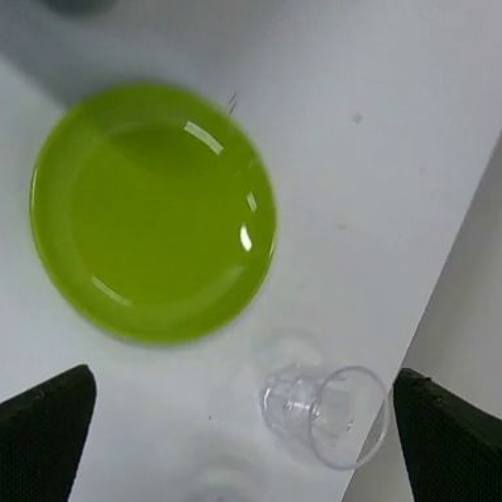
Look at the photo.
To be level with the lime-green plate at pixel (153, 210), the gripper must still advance 0.153 m.
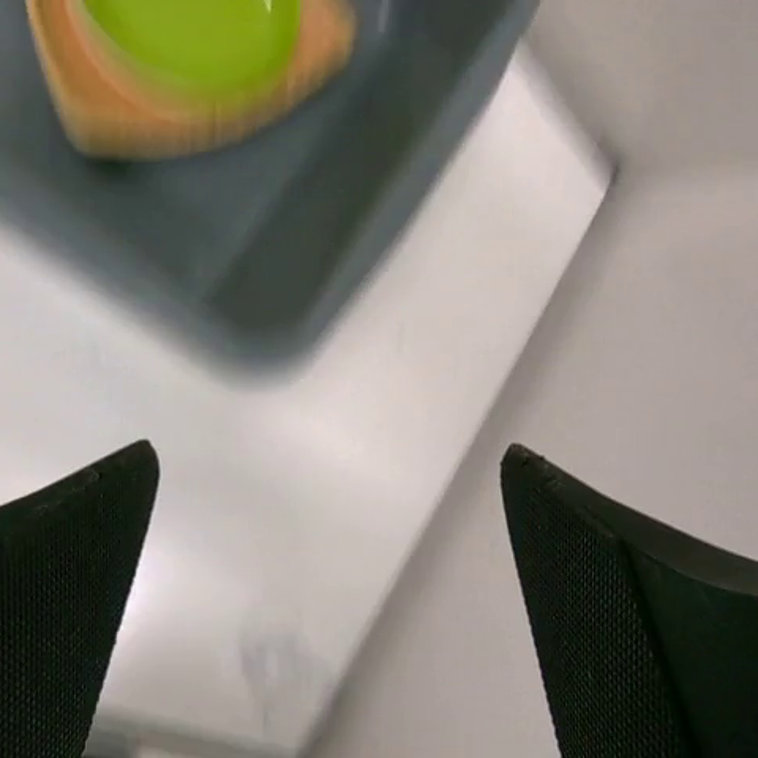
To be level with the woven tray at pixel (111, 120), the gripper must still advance 0.279 m.
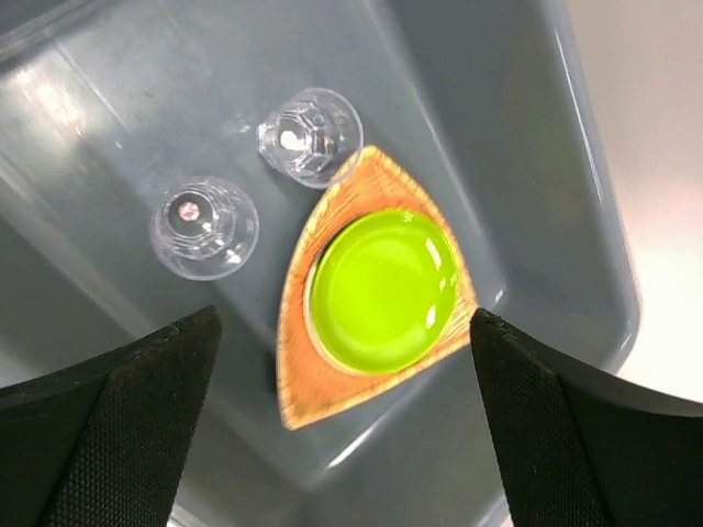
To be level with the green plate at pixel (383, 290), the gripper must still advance 0.151 m.
